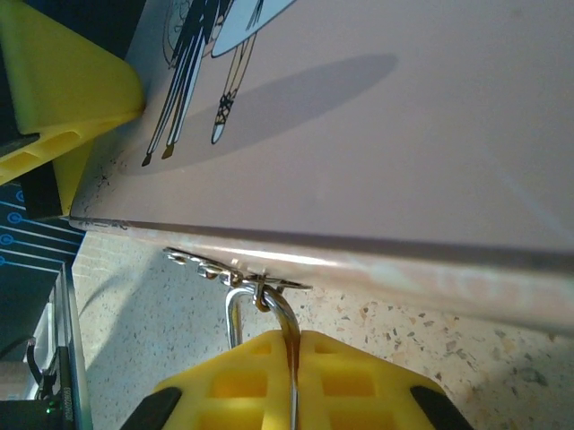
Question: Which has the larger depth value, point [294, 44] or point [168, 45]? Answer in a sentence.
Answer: Of point [294, 44] and point [168, 45], the one with the larger depth is point [168, 45].

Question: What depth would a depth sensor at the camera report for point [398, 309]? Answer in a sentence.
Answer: In camera coordinates, point [398, 309] has a depth of 11.9 cm.

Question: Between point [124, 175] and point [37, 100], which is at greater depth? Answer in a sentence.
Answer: Of point [124, 175] and point [37, 100], the more remote from the camera is point [124, 175].

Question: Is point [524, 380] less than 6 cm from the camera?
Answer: no

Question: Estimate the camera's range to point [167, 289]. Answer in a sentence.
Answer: Along the camera's viewing axis, point [167, 289] is 25.8 cm out.

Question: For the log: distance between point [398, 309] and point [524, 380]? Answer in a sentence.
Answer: The distance separating point [398, 309] and point [524, 380] is roughly 4.0 cm.

